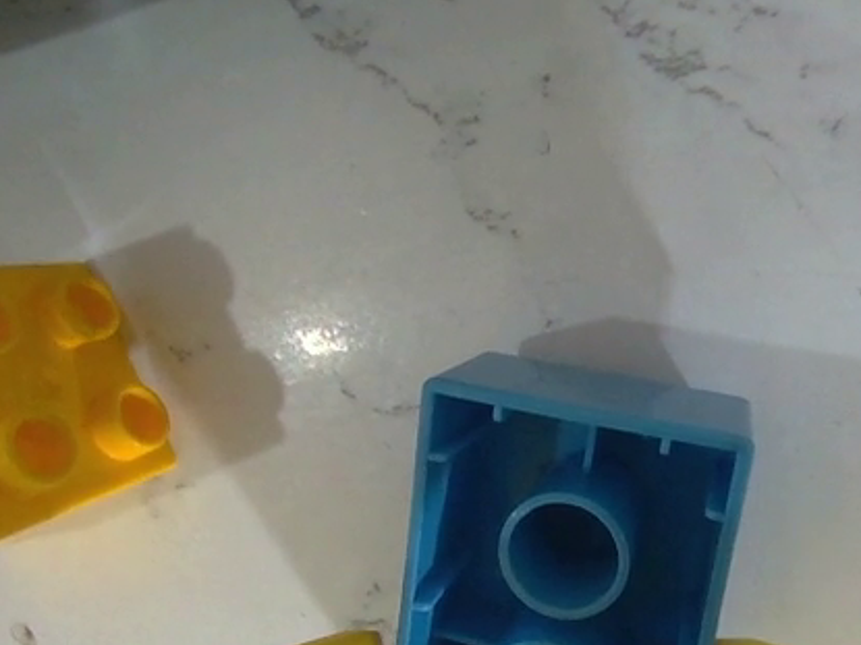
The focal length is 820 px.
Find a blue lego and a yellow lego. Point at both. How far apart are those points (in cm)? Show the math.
Blue lego: pixel (588, 637), depth ≈ 8.2 cm
Yellow lego: pixel (19, 413), depth ≈ 9.2 cm
Gap in the image plane ≈ 6.8 cm
Depth gap = 9.2 - 8.2 = 1.0 cm
Straight-line distance = √(gap in the image plane² + depth gap²) = √(6.8² + 1.0²) = 6.9 cm
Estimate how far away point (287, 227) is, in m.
0.106
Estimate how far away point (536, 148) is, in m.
0.097
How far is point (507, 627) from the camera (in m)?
0.086
